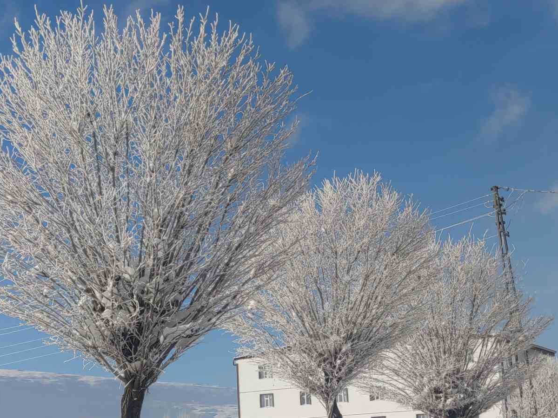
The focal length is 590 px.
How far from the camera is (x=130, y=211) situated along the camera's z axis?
26.4 ft

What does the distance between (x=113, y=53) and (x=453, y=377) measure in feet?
57.8

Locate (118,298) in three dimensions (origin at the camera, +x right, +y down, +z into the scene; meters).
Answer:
(-2.16, 1.21, 7.95)

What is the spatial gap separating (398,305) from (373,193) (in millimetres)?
3533

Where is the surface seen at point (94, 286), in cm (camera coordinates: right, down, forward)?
(-251, 105, 801)

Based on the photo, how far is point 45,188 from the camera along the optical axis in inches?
315

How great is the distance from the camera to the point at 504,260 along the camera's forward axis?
85.3ft

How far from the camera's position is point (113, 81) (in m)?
8.13

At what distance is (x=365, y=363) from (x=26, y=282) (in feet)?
33.9

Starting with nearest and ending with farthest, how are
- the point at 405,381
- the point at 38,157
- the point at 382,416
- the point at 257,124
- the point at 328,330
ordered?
the point at 38,157 → the point at 257,124 → the point at 328,330 → the point at 405,381 → the point at 382,416

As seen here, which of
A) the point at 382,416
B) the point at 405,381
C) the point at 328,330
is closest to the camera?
the point at 328,330

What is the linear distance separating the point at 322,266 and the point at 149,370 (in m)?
8.70

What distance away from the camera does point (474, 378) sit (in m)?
21.9

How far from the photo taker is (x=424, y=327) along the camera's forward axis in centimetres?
2129

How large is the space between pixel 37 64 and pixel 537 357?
24734mm

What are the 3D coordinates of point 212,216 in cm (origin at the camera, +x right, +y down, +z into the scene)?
(-99, 11, 876)

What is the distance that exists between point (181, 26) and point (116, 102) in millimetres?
1760

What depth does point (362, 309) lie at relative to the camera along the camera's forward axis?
52.2 ft

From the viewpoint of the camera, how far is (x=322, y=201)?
17690mm

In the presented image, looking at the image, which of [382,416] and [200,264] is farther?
[382,416]

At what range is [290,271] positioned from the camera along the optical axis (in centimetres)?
1645

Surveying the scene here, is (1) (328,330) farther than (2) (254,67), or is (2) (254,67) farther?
(1) (328,330)

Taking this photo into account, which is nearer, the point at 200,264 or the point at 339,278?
the point at 200,264
